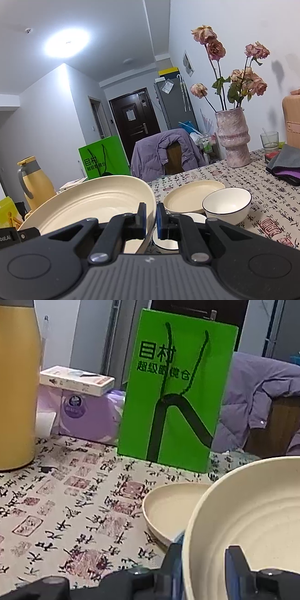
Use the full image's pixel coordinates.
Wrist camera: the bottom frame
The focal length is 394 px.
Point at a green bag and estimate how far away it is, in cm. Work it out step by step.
Pixel: (178, 392)
Endpoints: (127, 380), (221, 400)
Span in the image = √((221 - 127)² + (400 - 380)²) = 96 px
True span ≈ 17.4 cm
Depth = focal length × true span / span in the image = 394 × 17.4 / 96 = 71.4 cm
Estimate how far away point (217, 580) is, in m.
0.159
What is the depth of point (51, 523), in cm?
46.9
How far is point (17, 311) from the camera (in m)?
0.501
